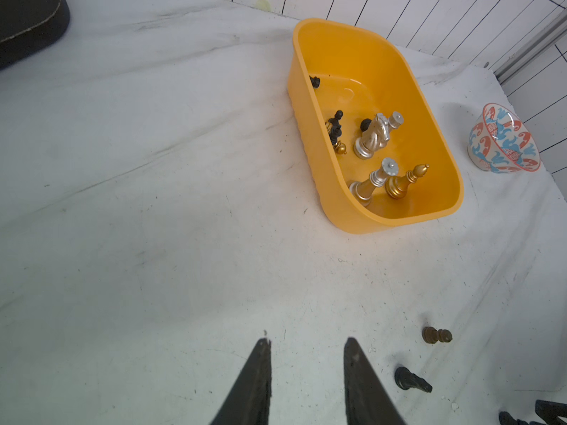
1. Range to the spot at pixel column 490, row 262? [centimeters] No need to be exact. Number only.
31
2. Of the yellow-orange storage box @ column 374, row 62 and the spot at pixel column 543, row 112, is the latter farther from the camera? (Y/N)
Y
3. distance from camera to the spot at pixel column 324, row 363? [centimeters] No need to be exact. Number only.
21
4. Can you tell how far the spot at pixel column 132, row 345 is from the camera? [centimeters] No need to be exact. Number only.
18
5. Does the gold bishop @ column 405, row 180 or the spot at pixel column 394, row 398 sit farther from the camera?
gold bishop @ column 405, row 180
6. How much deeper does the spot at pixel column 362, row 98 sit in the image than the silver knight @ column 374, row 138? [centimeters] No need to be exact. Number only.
7
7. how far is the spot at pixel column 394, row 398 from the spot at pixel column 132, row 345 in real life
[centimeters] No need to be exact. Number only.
23
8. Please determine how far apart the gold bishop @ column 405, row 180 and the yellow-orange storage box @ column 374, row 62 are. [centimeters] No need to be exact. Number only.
17
